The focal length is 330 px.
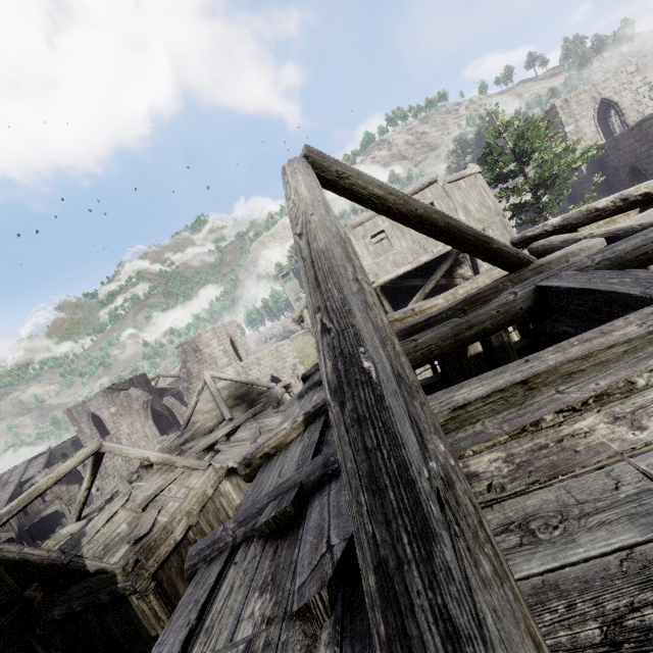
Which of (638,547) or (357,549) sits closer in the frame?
(357,549)

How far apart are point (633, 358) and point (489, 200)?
16.2 m

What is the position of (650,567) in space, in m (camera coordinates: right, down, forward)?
(1.15, 0.85, 1.16)

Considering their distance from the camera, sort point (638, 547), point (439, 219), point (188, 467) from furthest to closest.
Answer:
point (188, 467) → point (439, 219) → point (638, 547)

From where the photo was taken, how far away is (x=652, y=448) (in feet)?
5.19

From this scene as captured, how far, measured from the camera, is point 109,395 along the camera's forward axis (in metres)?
33.4

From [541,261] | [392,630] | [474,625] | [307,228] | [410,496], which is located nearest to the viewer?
[474,625]

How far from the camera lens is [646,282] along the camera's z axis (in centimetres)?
299

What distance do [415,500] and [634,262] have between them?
5.08 m

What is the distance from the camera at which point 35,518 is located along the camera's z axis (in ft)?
115

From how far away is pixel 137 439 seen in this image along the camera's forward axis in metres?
33.9

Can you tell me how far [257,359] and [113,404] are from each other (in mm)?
15740

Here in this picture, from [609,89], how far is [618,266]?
3207 centimetres

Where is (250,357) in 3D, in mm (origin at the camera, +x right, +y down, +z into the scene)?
(-8301, 3398, 35656)

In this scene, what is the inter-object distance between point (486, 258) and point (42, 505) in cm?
5083

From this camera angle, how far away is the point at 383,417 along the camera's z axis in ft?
4.04

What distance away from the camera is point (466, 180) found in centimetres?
1599

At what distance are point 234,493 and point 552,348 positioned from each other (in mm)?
14921

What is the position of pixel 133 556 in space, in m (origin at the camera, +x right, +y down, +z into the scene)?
(-5.94, 7.07, 10.03)

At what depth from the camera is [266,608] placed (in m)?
2.00

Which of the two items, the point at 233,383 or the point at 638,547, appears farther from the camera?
the point at 233,383

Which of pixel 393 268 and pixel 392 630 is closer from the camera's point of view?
pixel 392 630

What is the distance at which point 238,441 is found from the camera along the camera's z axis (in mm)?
15578
